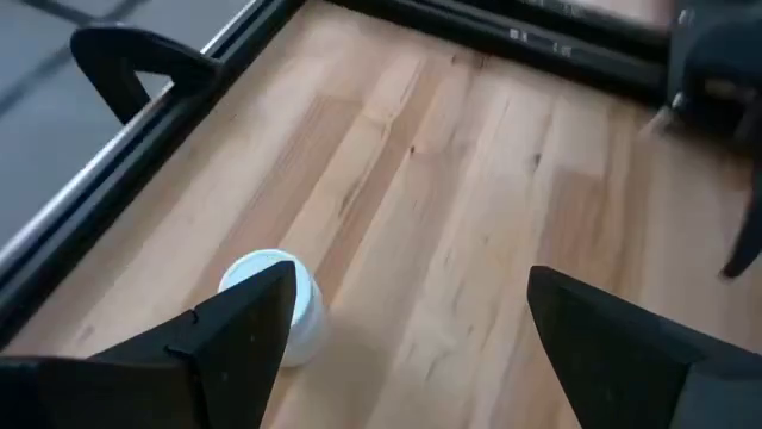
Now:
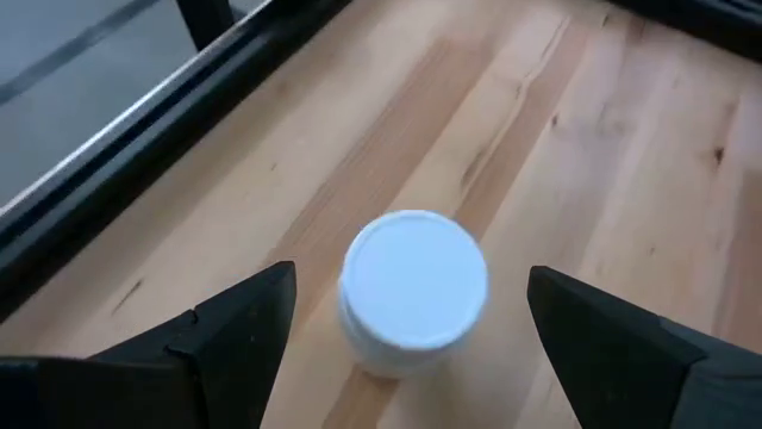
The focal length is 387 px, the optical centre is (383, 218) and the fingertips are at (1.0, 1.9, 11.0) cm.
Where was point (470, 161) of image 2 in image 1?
[346, 193]
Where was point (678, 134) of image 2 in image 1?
[507, 146]
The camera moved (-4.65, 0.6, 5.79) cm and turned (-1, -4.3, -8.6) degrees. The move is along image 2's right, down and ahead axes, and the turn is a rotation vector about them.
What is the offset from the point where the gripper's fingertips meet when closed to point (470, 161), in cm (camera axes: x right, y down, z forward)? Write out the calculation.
Match in image 1: (346, 193)
Lens distortion: small
Without the rotation = (346, 193) rotated by (1, 4.3, 8.6) degrees = (380, 183)
Parallax in x = 380 - 470 = -90 px
Pixels from centre = 380 - 383 = -3 px
Depth = (focal length * move right - pixels from centre * move ahead) / parallax = (387 * (-4.65) - (-3) * 5.79) / (-90) = (-1799.55 - (-17.37)) / (-90) = -1782.18 / (-90) = 19.8 cm
Right of the camera = (x - centre x) * depth / focal length = (470 - 383) * 19.8 / 387 = 4.5 cm
Down from the camera = (y - centre y) * depth / focal length = (161 - 218) * 19.8 / 387 = -2.9 cm
Offset = (right, down, depth) - fingertips = (4.5, -2.9, 19.8) - (1.0, 1.9, 11.0) = (3.5, -4.8, 8.8) cm
If I closed now, would that point be between the fingertips? no
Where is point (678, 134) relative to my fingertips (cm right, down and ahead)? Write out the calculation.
Match in image 1: (507, 146)
Lens distortion: small
Without the rotation = (507, 146) rotated by (1, 4.3, 8.6) degrees = (551, 159)
Parallax in x = 551 - 678 = -127 px
Pixels from centre = 551 - 383 = 168 px
Depth = (focal length * move right - pixels from centre * move ahead) / parallax = (387 * (-4.65) - 168 * 5.79) / (-127) = (-1799.55 - 972.72) / (-127) = -2772.27 / (-127) = 21.8 cm
Right of the camera: about 16.8 cm
Down from the camera: about -4.8 cm
Offset = (right, down, depth) - fingertips = (16.8, -4.8, 21.8) - (1.0, 1.9, 11.0) = (15.8, -6.7, 10.8) cm
If I closed now, would that point be between the fingertips? no
